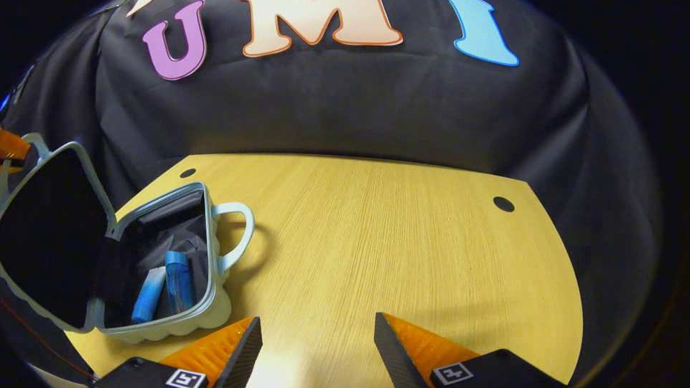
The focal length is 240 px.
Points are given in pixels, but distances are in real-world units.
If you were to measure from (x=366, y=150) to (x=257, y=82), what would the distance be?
1.138 feet

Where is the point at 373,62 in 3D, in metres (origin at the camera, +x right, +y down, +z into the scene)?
(0.073, -0.336, 0.432)

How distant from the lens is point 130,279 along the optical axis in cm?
23.5

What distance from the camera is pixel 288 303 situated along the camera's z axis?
0.882 ft

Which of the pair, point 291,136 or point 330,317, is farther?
point 291,136

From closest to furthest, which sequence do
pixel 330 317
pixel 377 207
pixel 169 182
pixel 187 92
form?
pixel 330 317 < pixel 377 207 < pixel 187 92 < pixel 169 182

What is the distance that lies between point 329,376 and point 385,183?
43.4cm

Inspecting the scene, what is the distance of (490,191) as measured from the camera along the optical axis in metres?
0.489

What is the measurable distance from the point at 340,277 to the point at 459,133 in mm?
466

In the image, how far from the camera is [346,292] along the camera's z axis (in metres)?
0.287

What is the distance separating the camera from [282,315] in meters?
0.253

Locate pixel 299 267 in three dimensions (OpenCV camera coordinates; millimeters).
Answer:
(-68, 126, 323)

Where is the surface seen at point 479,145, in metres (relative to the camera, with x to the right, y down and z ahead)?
(0.349, -0.153, 0.508)

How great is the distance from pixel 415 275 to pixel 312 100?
18.75 inches

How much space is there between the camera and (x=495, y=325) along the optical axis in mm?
219

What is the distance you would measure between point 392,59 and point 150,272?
68.1cm

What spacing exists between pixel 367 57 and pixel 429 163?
335mm

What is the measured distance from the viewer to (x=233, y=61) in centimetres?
44.4

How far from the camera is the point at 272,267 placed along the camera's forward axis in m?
0.322

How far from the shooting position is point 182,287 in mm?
242

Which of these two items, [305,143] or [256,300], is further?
[305,143]

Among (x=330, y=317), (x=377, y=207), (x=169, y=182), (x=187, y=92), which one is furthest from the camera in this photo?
(x=169, y=182)
